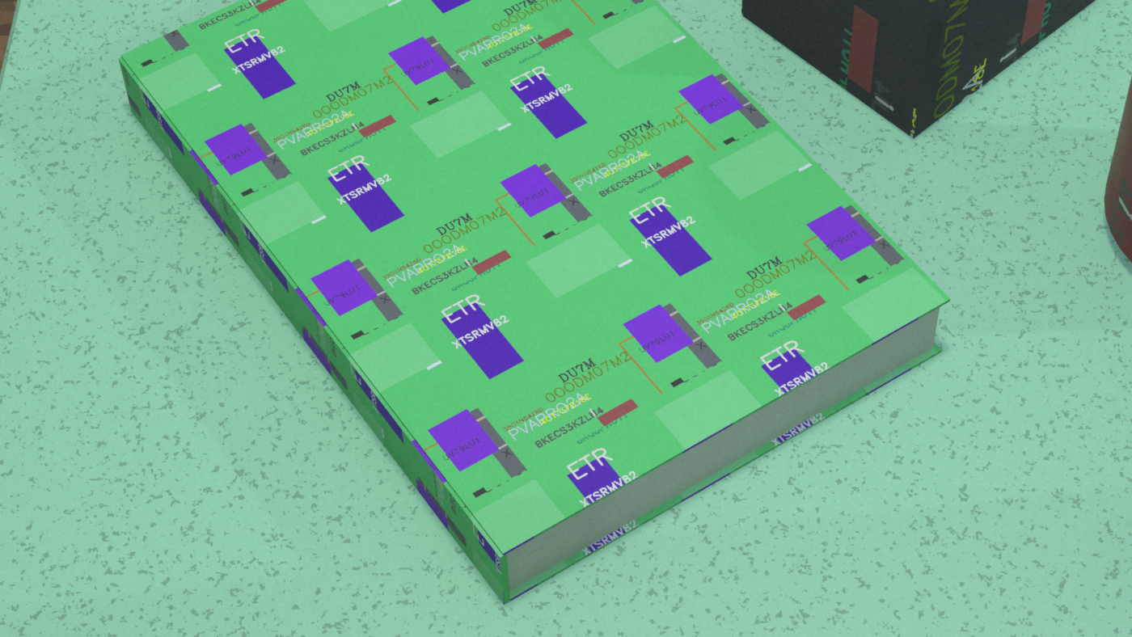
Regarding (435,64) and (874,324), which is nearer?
(874,324)

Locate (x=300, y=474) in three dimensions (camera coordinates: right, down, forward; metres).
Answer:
(-0.071, 0.042, 0.634)

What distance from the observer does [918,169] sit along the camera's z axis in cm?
69.5

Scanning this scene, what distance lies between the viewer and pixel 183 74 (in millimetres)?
693

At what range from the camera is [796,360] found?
2.046 ft

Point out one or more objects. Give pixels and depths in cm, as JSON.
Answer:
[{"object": "book", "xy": [534, 250], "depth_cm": 64.9}]

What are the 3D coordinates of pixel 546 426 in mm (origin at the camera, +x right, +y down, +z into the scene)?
(-5, 28, 613)

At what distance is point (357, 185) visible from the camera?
66.5cm

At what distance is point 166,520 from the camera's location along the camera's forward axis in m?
0.626

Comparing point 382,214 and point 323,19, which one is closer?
point 382,214

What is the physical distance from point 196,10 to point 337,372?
0.157 metres

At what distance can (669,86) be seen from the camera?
68.5 centimetres

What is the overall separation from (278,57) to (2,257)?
9.8cm

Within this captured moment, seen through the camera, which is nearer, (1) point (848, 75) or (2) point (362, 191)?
(2) point (362, 191)

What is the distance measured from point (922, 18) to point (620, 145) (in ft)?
0.301

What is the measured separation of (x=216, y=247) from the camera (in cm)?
68.3

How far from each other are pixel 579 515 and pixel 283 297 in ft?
0.374

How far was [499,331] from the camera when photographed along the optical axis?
63.2 centimetres
